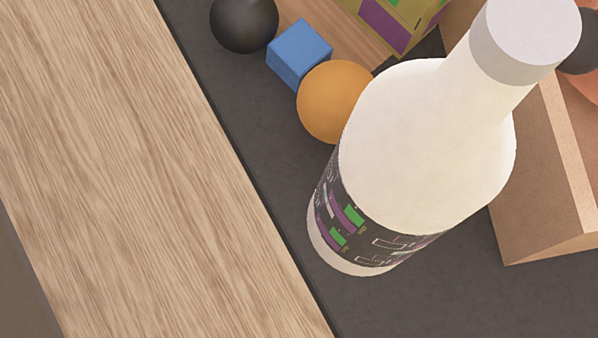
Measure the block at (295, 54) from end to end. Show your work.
Real size ≈ 4.0 cm
Endpoints: (277, 73), (317, 33)
Size in the image = √((317 − 277)² + (73 − 33)²) = 57 px
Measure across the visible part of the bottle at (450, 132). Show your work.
Real size ≈ 7.2 cm
Endpoints: (365, 88), (512, 164)
Size in the image = √((512 − 365)² + (164 − 88)²) = 165 px
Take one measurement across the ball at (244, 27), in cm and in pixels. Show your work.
Real size ≈ 4.6 cm
Endpoints: (210, 27), (278, 27)
Size in the image = 278 − 210 = 68 px
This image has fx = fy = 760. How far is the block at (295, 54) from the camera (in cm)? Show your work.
Distance = focal length × real size / size in the image = 760 × 4.0 / 57 = 53.3 cm
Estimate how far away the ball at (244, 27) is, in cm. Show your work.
Distance = focal length × real size / size in the image = 760 × 4.6 / 68 = 51.4 cm
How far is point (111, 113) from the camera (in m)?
1.477
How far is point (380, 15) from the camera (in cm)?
52.5
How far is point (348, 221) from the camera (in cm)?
39.7
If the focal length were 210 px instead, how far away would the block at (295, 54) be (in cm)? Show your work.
Distance = focal length × real size / size in the image = 210 × 4.0 / 57 = 14.7 cm
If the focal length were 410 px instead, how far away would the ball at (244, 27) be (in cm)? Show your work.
Distance = focal length × real size / size in the image = 410 × 4.6 / 68 = 27.7 cm
